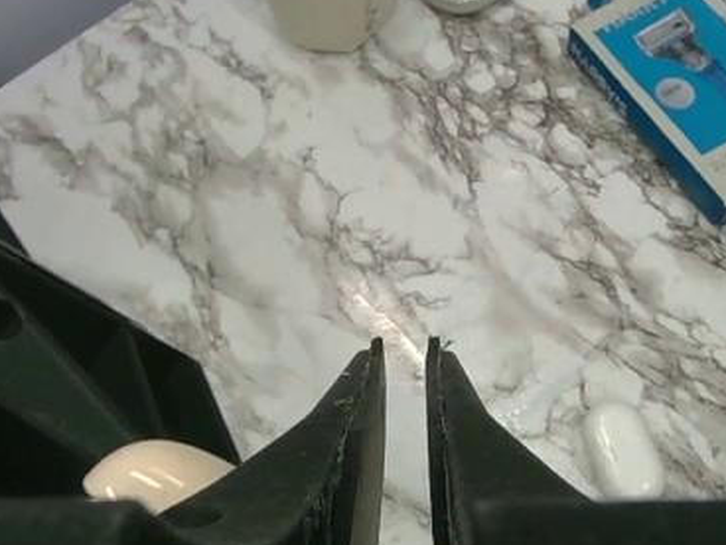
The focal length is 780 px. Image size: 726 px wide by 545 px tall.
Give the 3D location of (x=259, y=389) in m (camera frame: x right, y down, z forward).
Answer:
(-0.070, 0.080, 0.544)

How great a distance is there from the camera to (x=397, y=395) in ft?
1.716

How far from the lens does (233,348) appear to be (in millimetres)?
560

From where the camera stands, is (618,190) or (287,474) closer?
(287,474)

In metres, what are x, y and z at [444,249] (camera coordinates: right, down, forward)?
(0.060, -0.017, 0.559)

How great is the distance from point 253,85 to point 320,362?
251 millimetres

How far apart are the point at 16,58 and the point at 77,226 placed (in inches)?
8.08

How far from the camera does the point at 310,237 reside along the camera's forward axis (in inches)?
22.99

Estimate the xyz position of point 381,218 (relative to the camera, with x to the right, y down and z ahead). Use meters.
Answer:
(0.015, -0.041, 0.580)

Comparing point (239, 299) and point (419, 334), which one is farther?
point (239, 299)

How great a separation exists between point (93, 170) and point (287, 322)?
220mm

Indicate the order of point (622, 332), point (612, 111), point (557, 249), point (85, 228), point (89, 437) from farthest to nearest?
1. point (85, 228)
2. point (612, 111)
3. point (557, 249)
4. point (622, 332)
5. point (89, 437)

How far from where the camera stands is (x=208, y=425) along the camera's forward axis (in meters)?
0.209

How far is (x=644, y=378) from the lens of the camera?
495mm

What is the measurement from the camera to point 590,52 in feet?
1.879

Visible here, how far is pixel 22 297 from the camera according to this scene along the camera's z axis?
0.192m

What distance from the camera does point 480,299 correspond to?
0.539m

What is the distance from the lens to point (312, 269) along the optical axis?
57.4 cm

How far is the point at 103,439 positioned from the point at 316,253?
415 millimetres

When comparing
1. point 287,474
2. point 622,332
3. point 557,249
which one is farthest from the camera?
point 557,249

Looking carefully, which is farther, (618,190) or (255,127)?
(255,127)

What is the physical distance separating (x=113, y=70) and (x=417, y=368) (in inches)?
15.09

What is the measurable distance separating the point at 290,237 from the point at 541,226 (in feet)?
0.609
